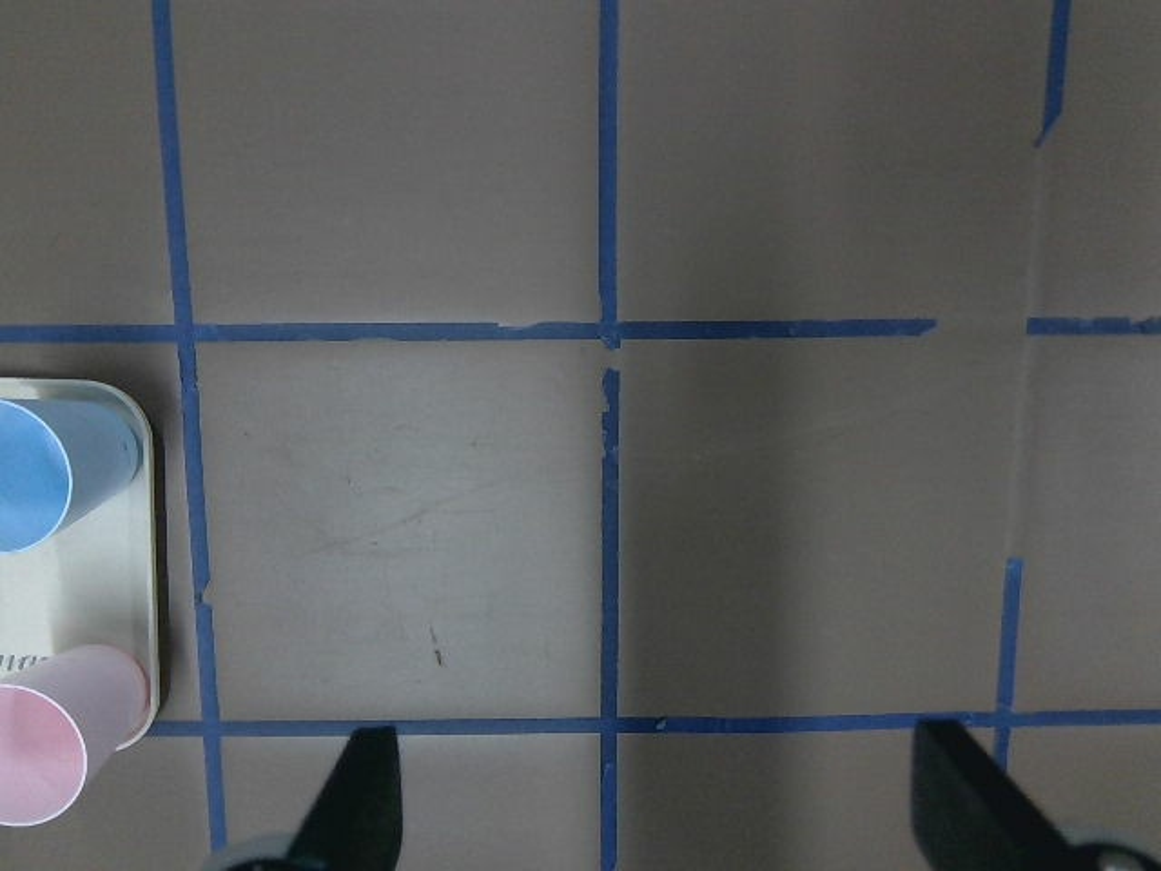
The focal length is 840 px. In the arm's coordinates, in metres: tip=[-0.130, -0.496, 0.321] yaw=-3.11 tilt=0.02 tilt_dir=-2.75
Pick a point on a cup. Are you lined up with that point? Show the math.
Cup: pixel (69, 708)
Going straight down, the gripper lands at: (601, 476)
Offset right in the image ≈ -0.273 m
Offset up in the image ≈ -0.100 m
Image right, in the arm's axes = (cos(yaw), sin(yaw)) = (cos(-3.11), sin(-3.11)) = (-1.000, -0.032)
Image up, in the arm's axes = (-sin(yaw), cos(yaw)) = (0.032, -1.000)
Move = offset right × image right + offset up × image up = -0.273 × (-1.000, -0.032) + (-0.100) × (0.032, -1.000) = (0.270, 0.109) m
Target = tip + move = (-0.130, -0.496) + (0.270, 0.109) = (0.140, -0.387) m
Distance to move = √(0.270² + 0.109²) = 0.291 m
Lined up (within 0.02 m)? 0.291 ≥ 0.02, so no
